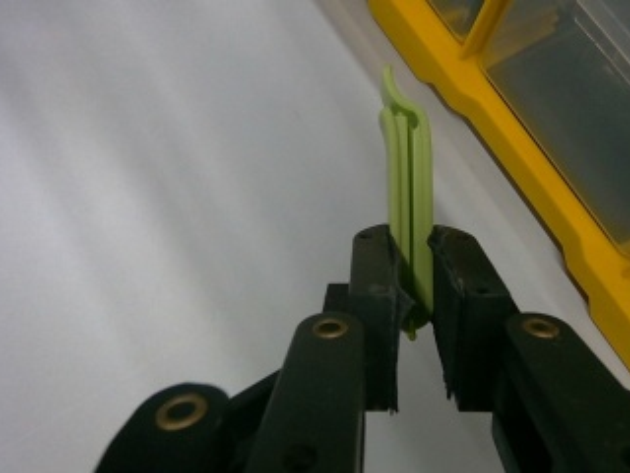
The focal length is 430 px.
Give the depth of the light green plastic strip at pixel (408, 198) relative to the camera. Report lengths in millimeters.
86 mm

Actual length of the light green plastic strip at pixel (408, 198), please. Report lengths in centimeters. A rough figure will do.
4 cm

